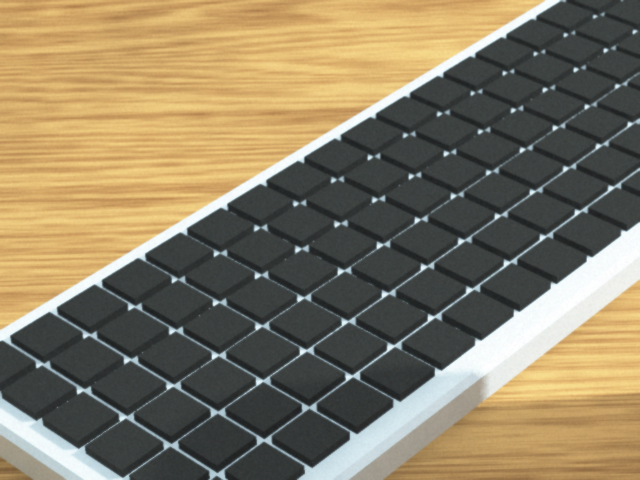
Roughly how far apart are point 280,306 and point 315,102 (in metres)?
0.152

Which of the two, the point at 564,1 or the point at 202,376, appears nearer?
the point at 202,376

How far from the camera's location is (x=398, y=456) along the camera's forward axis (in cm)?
54.8

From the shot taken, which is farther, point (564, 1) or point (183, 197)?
point (564, 1)

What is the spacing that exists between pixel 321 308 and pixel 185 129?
147mm

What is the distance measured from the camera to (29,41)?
2.537 feet

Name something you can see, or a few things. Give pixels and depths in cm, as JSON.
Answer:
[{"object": "keyboard", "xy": [354, 277], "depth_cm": 60.3}]

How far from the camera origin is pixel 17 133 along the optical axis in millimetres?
715

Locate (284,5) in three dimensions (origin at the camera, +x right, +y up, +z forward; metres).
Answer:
(-0.015, 0.098, 0.790)

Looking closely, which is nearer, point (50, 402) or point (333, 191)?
point (50, 402)

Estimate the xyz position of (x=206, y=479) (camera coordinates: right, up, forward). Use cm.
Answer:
(-3.2, -6.8, 53.1)

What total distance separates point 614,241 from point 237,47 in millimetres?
209

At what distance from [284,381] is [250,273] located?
0.056 metres

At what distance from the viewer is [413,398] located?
0.557 metres

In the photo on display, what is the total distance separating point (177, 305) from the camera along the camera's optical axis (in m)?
0.594

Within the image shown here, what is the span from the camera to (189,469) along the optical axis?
20.91 inches

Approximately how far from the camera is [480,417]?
570 millimetres

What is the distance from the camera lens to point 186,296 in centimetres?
59.8
